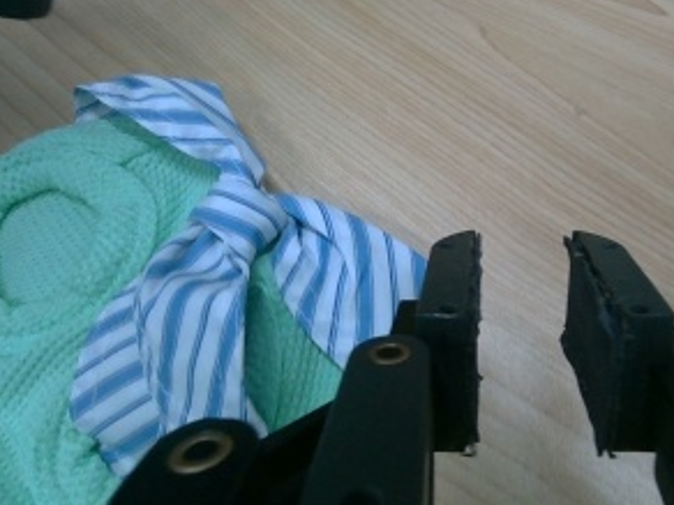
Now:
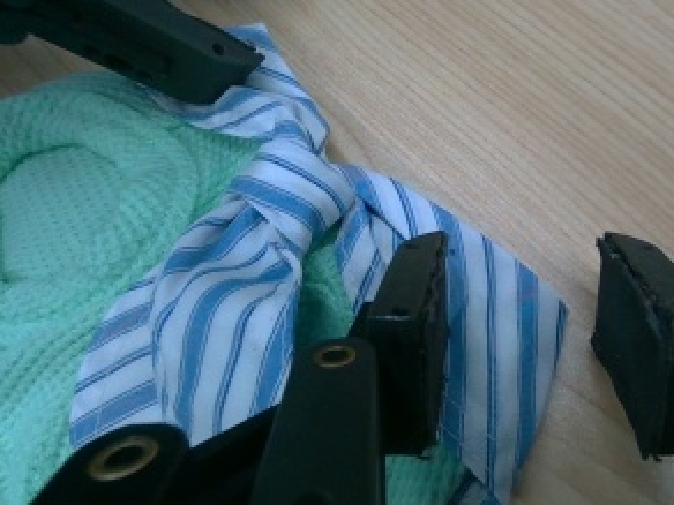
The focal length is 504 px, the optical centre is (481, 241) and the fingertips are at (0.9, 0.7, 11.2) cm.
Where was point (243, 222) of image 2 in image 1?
[203, 241]
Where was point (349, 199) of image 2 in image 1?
[283, 220]
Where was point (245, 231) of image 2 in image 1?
[205, 247]
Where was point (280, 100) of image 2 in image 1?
[231, 138]
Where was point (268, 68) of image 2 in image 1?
[218, 111]
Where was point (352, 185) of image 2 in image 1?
[284, 208]
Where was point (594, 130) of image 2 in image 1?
[469, 161]
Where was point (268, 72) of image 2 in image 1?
[218, 114]
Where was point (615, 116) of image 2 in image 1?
[484, 150]
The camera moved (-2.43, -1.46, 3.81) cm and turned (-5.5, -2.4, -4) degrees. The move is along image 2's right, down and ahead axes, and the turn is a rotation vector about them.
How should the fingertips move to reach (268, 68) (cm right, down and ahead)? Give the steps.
In image 1: (218, 111)
Lens distortion: too large to triangulate
Depth: about 13.6 cm
Right of the camera = (x - centre x) * depth / focal length = (268 - 481) * 13.6 / 504 = -5.7 cm
Down from the camera = (y - centre y) * depth / focal length = (68 - 241) * 13.6 / 504 = -4.7 cm
Offset = (right, down, depth) - fingertips = (-5.7, -4.7, 13.6) - (0.9, 0.7, 11.2) = (-6.6, -5.4, 2.4) cm
Between the fingers? no
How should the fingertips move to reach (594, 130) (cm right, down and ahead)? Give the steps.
In image 1: (469, 161)
Lens distortion: small
With the camera's turn undone = (469, 161) rotated by (5.5, 2.4, 4) degrees = (498, 111)
Disparity in x = 498 - 594 = -96 px
Pixels from centre = 498 - 481 = 17 px
Depth = (focal length * move right - pixels from centre * move ahead) / disparity = (504 * (-2.43) - 17 * 3.81) / (-96) = (-1224.72 - 64.77) / (-96) = -1289.49 / (-96) = 13.4 cm
Right of the camera = (x - centre x) * depth / focal length = (594 - 481) * 13.4 / 504 = 3.0 cm
Down from the camera = (y - centre y) * depth / focal length = (130 - 241) * 13.4 / 504 = -3.0 cm
Offset = (right, down, depth) - fingertips = (3.0, -3.0, 13.4) - (0.9, 0.7, 11.2) = (2.1, -3.7, 2.2) cm
Between the fingers? no
